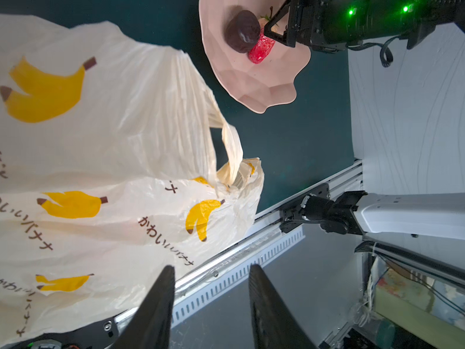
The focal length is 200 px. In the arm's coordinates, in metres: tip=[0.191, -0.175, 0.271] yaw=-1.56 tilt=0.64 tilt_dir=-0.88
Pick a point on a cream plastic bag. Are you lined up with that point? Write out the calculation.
Cream plastic bag: pixel (54, 273)
Where the gripper would land if lowered straight down: (131, 189)
Offset right in the picture: about -0.090 m
Offset up in the picture: about -0.061 m
Picture right, in the arm's axes = (cos(yaw), sin(yaw)) = (cos(-1.56), sin(-1.56)) = (0.011, -1.000)
Picture up, in the arm's axes = (-sin(yaw), cos(yaw)) = (1.000, 0.011)
Move = offset right * picture right + offset up * picture up = -0.090 * (0.011, -1.000) + (-0.061) * (1.000, 0.011) = (-0.062, 0.089) m
New position = tip + move = (0.191, -0.175) + (-0.062, 0.089) = (0.129, -0.086) m
Length of the move = sqrt((-0.062)^2 + 0.089^2) = 0.108 m
Lined up (within 0.02 m)? 0.108 >= 0.02, so no
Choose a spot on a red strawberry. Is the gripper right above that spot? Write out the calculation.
Red strawberry: pixel (260, 51)
Where the gripper would land if lowered straight down: (131, 189)
Offset right in the picture: about 0.229 m
Offset up in the picture: about 0.232 m
Picture right, in the arm's axes = (cos(yaw), sin(yaw)) = (cos(-1.56), sin(-1.56)) = (0.011, -1.000)
Picture up, in the arm's axes = (-sin(yaw), cos(yaw)) = (1.000, 0.011)
Move = offset right * picture right + offset up * picture up = 0.229 * (0.011, -1.000) + 0.232 * (1.000, 0.011) = (0.235, -0.226) m
New position = tip + move = (0.191, -0.175) + (0.235, -0.226) = (0.426, -0.401) m
Length of the move = sqrt(0.235^2 + (-0.226)^2) = 0.326 m
Lined up (within 0.02 m)? 0.326 >= 0.02, so no
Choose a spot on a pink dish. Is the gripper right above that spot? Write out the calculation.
Pink dish: pixel (259, 85)
Where the gripper would land if lowered straight down: (131, 189)
Offset right in the picture: about 0.240 m
Offset up in the picture: about 0.178 m
Picture right, in the arm's axes = (cos(yaw), sin(yaw)) = (cos(-1.56), sin(-1.56)) = (0.011, -1.000)
Picture up, in the arm's axes = (-sin(yaw), cos(yaw)) = (1.000, 0.011)
Move = offset right * picture right + offset up * picture up = 0.240 * (0.011, -1.000) + 0.178 * (1.000, 0.011) = (0.181, -0.238) m
New position = tip + move = (0.191, -0.175) + (0.181, -0.238) = (0.372, -0.413) m
Length of the move = sqrt(0.181^2 + (-0.238)^2) = 0.299 m
Lined up (within 0.02 m)? 0.299 >= 0.02, so no
